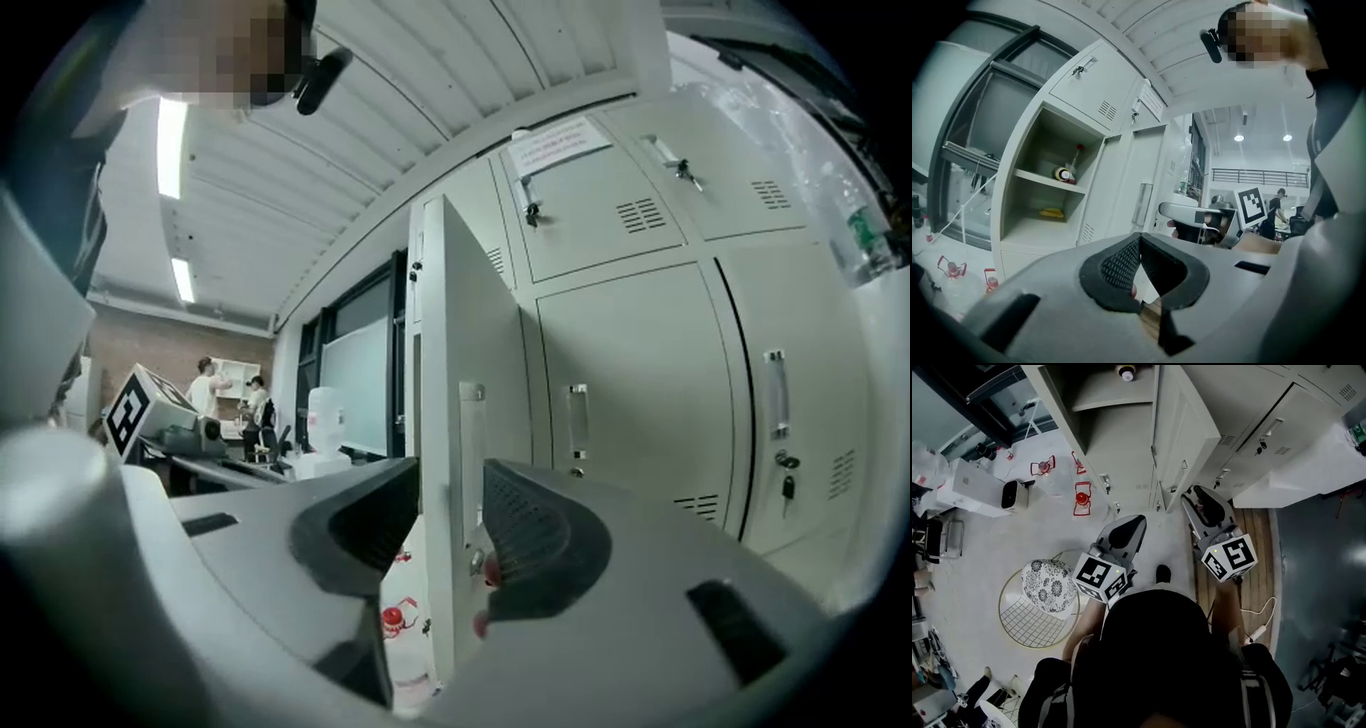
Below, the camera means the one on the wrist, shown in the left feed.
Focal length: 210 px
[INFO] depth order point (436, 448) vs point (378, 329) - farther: point (378, 329)
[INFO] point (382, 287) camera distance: 2.2 m
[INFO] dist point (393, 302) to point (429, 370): 1.8 m
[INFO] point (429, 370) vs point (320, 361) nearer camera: point (429, 370)
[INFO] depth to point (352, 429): 2.1 m
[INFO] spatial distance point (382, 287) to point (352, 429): 1.6 m
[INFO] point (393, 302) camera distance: 1.8 m
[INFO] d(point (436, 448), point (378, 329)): 2.0 m
